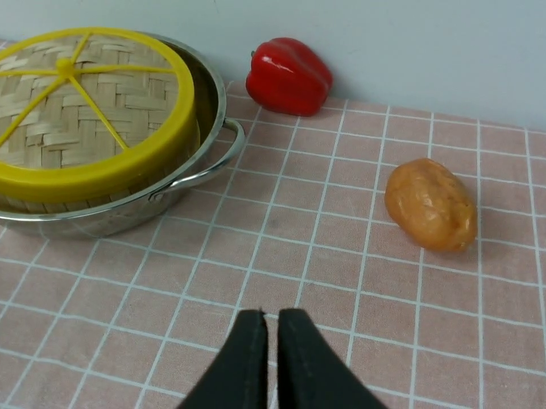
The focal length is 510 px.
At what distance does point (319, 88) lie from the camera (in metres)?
0.57

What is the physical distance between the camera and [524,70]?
539 millimetres

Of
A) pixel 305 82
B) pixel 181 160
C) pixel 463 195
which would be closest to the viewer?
pixel 463 195

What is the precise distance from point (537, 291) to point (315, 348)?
15.81 inches

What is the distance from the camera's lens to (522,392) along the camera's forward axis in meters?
0.38

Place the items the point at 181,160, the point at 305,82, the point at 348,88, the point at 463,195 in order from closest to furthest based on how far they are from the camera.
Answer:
1. the point at 463,195
2. the point at 181,160
3. the point at 305,82
4. the point at 348,88

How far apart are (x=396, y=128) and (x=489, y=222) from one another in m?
0.15

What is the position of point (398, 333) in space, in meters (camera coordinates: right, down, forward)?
(0.100, 0.103, 0.413)

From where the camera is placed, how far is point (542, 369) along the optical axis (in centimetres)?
39.1

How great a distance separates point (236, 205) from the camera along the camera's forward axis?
1.663ft

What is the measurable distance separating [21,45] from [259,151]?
26.3cm

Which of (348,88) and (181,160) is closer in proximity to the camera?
(181,160)

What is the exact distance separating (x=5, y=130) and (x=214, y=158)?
202 mm

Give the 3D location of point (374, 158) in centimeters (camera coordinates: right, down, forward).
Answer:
(10.6, -4.9, 54.6)

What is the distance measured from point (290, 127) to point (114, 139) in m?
0.21

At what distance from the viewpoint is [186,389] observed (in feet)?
1.26

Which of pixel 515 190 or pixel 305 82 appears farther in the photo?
pixel 305 82

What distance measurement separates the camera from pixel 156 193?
1.433 feet

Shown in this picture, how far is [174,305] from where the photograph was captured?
0.43 m

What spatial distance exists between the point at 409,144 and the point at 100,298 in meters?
0.35

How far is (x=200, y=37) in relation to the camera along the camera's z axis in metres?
0.62

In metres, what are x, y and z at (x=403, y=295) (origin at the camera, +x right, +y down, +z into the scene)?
(0.109, 0.076, 0.435)
